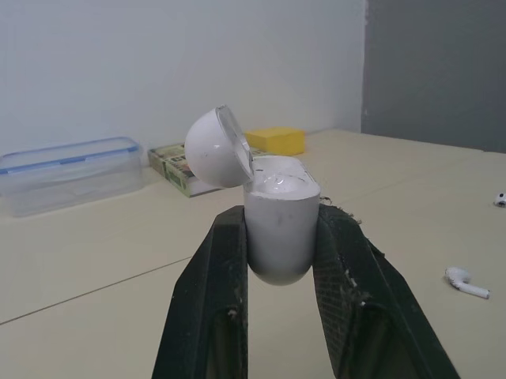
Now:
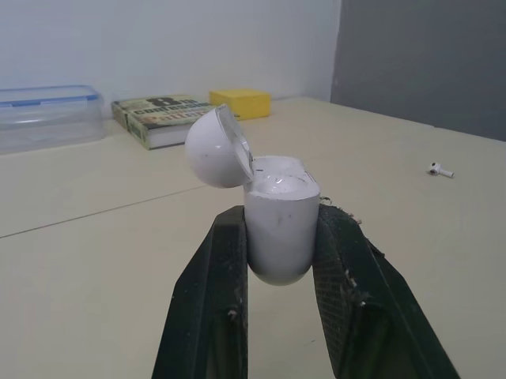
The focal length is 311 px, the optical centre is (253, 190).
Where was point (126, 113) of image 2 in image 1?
[163, 161]
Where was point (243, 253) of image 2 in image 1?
on the gripper
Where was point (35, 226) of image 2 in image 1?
[85, 289]
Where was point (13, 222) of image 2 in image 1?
[64, 285]
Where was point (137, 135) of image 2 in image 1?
[177, 183]
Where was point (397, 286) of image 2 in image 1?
on the gripper
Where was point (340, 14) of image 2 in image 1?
[364, 47]
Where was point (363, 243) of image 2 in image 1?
on the gripper
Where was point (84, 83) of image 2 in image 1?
[122, 135]
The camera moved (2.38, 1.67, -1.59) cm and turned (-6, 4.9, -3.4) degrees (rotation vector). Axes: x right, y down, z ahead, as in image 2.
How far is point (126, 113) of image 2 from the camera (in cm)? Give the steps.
Same point in image 1: (163, 161)
Lens distortion: small
Corrected for the turn = (163, 161) rotated by (6, -4.9, 3.4) degrees = (135, 120)
Parallax in x = 135 - 126 = 9 px, too small to triangulate
Estimated depth ~ 53.6 cm
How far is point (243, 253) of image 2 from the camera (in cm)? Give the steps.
Same point in image 1: it moves with the camera, so can't triangulate
Estimated depth ~ 6.9 cm
